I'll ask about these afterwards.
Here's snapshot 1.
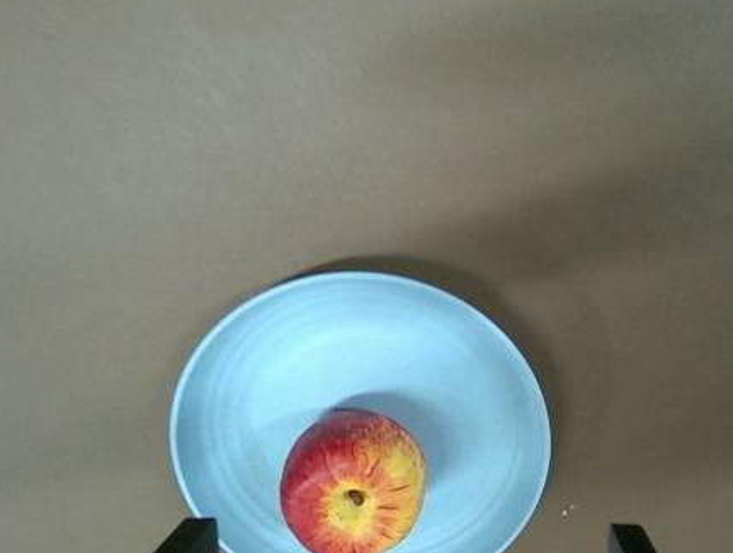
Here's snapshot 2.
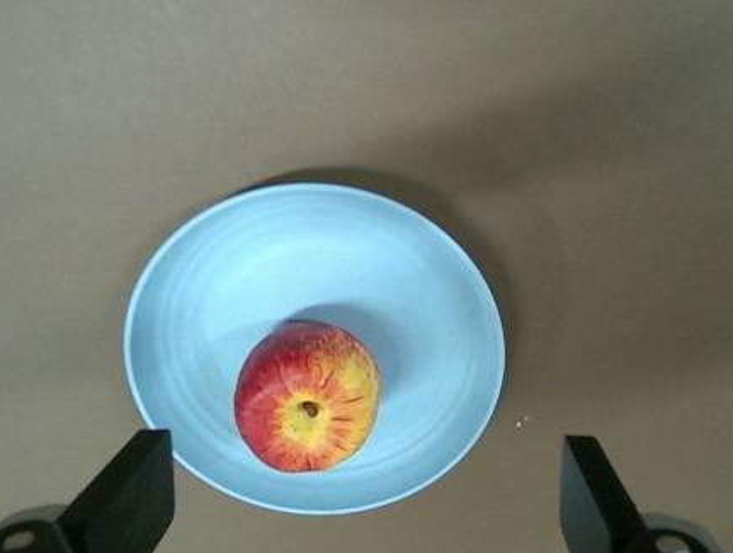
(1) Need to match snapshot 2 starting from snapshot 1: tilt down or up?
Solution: Down.
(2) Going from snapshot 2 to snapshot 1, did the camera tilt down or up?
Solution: Up.
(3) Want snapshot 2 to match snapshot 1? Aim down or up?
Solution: Up.
